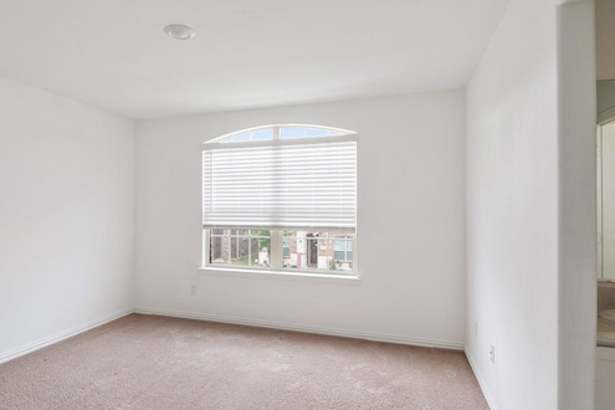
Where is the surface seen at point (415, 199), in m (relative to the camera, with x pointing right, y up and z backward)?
(1.05, 0.05, -3.63)

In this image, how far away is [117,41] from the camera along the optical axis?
2.39 metres

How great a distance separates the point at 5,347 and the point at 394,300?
11.8ft

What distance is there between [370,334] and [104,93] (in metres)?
3.62

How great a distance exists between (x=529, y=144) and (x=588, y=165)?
1.14 feet

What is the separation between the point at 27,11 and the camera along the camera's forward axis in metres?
1.99

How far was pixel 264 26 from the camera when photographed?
2.25 meters

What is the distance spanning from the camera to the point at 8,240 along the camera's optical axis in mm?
3003

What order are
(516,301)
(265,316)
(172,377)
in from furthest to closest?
(265,316), (172,377), (516,301)

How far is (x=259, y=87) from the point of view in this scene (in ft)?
11.1

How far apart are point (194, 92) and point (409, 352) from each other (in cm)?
322

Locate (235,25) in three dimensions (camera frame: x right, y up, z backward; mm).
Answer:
(-456, 1122, -2226)

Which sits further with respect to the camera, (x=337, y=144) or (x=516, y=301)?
(x=337, y=144)

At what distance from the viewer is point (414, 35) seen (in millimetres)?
2448

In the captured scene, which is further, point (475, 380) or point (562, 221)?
point (475, 380)

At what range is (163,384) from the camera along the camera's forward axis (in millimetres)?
2675

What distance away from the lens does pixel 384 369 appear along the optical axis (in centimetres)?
303

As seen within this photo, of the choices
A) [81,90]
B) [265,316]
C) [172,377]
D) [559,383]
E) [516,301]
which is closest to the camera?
[559,383]

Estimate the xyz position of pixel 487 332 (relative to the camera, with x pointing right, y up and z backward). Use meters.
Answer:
(1.26, -0.90, -2.62)

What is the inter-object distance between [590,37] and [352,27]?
4.17 ft

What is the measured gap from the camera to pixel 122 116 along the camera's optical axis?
4.29 metres

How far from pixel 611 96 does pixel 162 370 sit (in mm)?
3562

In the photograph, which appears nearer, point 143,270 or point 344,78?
point 344,78
